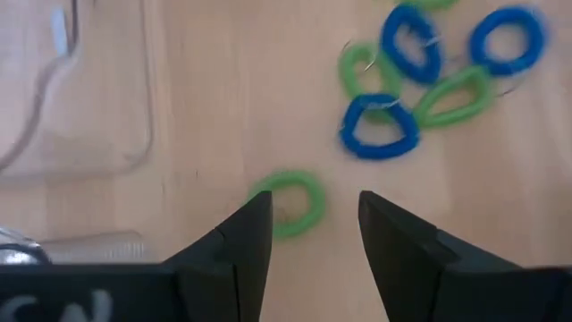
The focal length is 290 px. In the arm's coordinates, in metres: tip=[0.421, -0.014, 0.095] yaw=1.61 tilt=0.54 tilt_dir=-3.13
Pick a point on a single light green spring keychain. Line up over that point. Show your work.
Single light green spring keychain: pixel (288, 204)
Going straight down, the gripper lands at: (297, 211)
Error right in the image ≈ -0.007 m
Error up in the image ≈ 0.005 m
Image right, in the arm's axes = (cos(yaw), sin(yaw)) = (cos(1.61), sin(1.61)) = (-0.039, 0.999)
Image up, in the arm's axes = (-sin(yaw), cos(yaw)) = (-0.999, -0.039)
Move = error right × image right + error up × image up = -0.007 × (-0.039, 0.999) + 0.005 × (-0.999, -0.039) = (-0.005, -0.007) m
Target = tip + move = (0.421, -0.014) + (-0.005, -0.007) = (0.416, -0.021) m
Distance to move = √((-0.005)² + (-0.007)²) = 0.009 m
Already lined up (within 0.02 m)? 0.009 < 0.02, so yes
